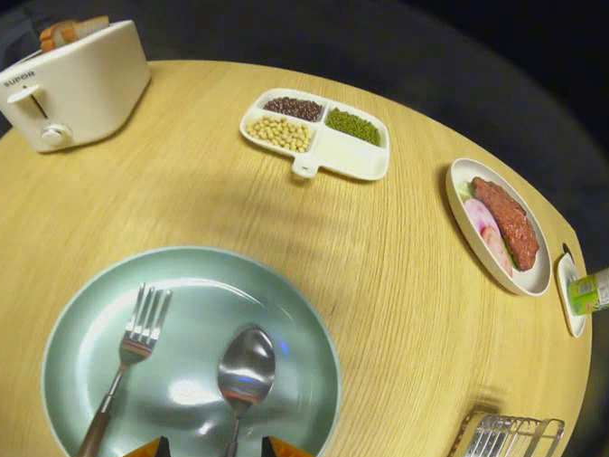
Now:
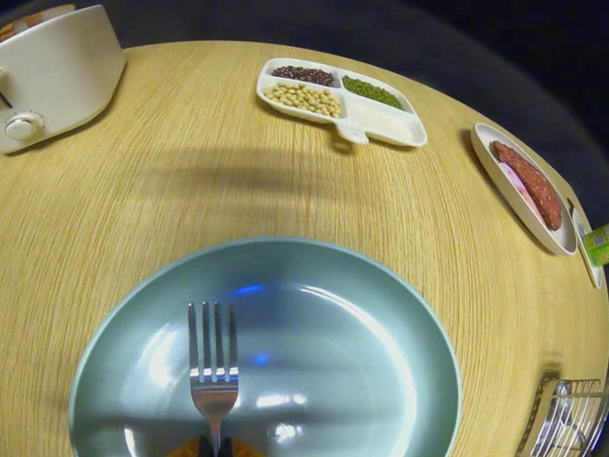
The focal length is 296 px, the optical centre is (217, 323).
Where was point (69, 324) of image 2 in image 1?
[61, 290]
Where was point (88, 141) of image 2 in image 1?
[103, 153]
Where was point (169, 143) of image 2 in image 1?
[162, 164]
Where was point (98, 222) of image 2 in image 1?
[97, 220]
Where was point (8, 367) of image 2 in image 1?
[10, 317]
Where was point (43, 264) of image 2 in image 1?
[52, 245]
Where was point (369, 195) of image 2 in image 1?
[307, 220]
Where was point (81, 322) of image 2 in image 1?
[70, 290]
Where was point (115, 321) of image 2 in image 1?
[89, 289]
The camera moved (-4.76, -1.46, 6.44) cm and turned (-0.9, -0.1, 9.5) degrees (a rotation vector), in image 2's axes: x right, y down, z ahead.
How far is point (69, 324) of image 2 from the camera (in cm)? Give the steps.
In image 1: (61, 290)
Lens distortion: too large to triangulate
Depth ≈ 17.5 cm
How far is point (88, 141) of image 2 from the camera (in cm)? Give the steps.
In image 1: (103, 153)
Lens distortion: too large to triangulate
Depth ≈ 19.9 cm
